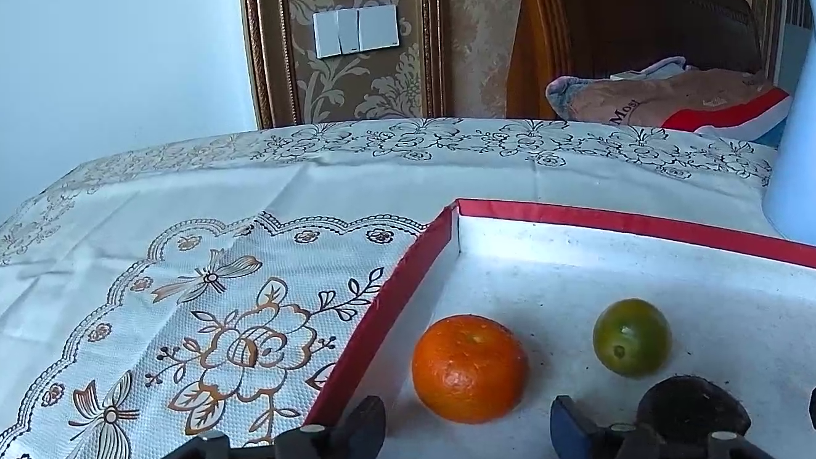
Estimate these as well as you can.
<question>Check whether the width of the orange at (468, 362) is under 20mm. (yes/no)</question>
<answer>no</answer>
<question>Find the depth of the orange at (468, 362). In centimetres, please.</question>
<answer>around 15.7cm</answer>
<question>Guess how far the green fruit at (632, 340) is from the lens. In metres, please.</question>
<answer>around 0.175m</answer>
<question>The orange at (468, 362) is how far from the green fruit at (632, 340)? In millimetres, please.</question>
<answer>around 68mm</answer>
